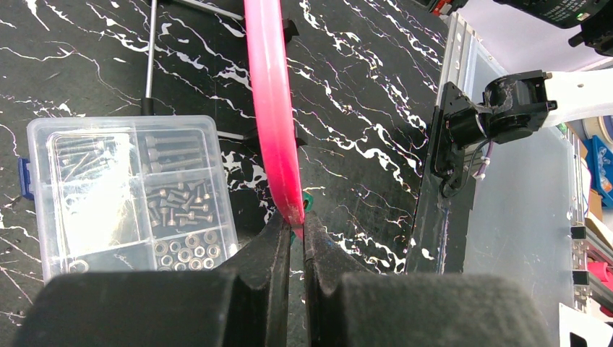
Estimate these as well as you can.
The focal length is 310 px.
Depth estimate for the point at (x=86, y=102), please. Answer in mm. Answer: ~273 mm
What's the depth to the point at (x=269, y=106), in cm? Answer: ~9 cm
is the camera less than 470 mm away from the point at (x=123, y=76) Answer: Yes
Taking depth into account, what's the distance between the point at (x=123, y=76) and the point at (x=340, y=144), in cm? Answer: ~26 cm
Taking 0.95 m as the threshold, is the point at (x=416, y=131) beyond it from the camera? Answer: No
